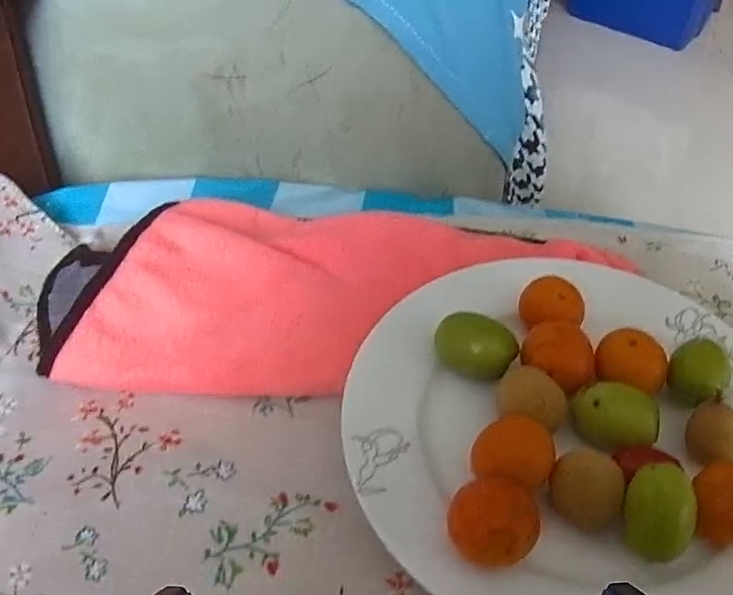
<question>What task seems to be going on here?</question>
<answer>It isn't clear, but it may involve handling the fruit on the plate or the pink cloth beside it.</answer>
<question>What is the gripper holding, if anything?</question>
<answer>Nothing that can be seen</answer>
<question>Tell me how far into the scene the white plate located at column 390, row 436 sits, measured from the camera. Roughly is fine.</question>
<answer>0.27 m</answer>
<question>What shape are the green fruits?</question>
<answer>Oval</answer>
